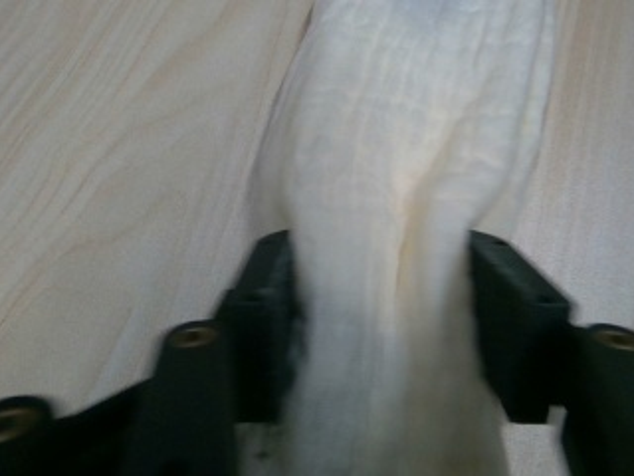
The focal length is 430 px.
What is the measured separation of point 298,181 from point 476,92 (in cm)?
5.0

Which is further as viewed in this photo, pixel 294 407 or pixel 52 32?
pixel 52 32

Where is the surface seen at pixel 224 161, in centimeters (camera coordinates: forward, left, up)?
(12.8, 2.7, 2.2)

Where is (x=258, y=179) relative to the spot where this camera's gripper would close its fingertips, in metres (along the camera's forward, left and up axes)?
(0.013, 0.033, 0.024)

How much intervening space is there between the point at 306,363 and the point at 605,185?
0.336ft

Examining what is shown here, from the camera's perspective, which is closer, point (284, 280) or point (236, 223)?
point (284, 280)

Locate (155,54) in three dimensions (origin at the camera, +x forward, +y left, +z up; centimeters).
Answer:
(14.2, 5.2, 6.0)

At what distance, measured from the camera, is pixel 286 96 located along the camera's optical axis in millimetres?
124

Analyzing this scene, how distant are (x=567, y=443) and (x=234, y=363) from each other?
54 mm

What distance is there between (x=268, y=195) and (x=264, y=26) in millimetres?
65

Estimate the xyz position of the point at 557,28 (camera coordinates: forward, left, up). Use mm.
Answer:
(141, -82, 71)

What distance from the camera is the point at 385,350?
84 millimetres

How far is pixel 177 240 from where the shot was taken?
0.120 metres

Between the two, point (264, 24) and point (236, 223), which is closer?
point (236, 223)

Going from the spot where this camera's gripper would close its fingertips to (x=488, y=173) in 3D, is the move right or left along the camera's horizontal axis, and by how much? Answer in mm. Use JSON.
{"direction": "right", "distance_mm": 23}

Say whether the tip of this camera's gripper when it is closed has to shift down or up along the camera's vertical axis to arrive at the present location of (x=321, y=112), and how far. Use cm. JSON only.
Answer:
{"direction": "up", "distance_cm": 3.7}

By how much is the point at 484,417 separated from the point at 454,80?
0.255 ft

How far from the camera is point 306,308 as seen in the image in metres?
0.086

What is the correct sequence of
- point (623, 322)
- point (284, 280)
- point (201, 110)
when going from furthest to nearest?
point (201, 110) > point (623, 322) > point (284, 280)

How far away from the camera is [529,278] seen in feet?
0.242

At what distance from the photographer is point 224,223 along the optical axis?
121 millimetres

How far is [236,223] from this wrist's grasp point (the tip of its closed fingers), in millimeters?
41

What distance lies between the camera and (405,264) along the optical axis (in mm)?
89

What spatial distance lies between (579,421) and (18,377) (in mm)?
122

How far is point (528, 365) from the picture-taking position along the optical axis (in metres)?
0.069

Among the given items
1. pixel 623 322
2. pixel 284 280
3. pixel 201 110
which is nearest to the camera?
pixel 284 280

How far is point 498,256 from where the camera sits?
81mm
